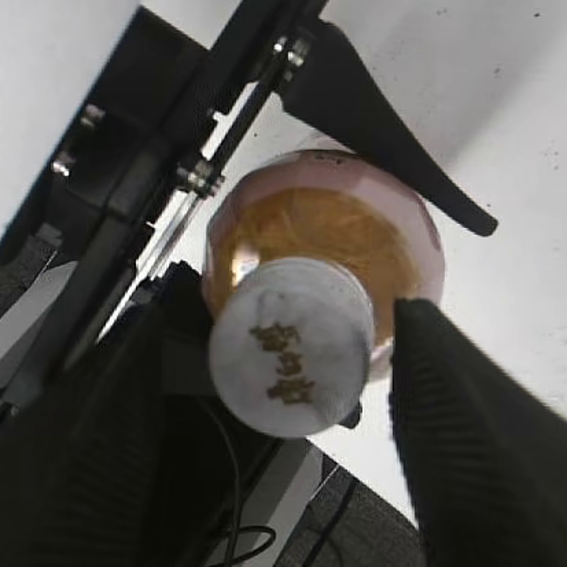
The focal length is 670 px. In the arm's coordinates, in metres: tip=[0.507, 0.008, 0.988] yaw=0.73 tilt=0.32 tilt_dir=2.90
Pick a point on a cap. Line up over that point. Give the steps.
Cap: pixel (288, 345)
Going straight down, the gripper lands at: (278, 353)
Gap right in the picture: about 0.001 m
Gap up in the picture: about 0.001 m
Picture right, in the arm's axes = (cos(yaw), sin(yaw)) = (cos(0.73), sin(0.73)) = (0.745, 0.667)
Picture up, in the arm's axes = (-sin(yaw), cos(yaw)) = (-0.667, 0.745)
Move = gap right * picture right + gap up * picture up = 0.001 * (0.745, 0.667) + 0.001 * (-0.667, 0.745) = (0.000, 0.001) m
Goal = tip + move = (0.507, 0.008) + (0.000, 0.001) = (0.507, 0.009) m
Length of the move = sqrt(0.000^2 + 0.001^2) = 0.001 m
Lined up already (within 0.02 m)? 0.001 < 0.02, so yes
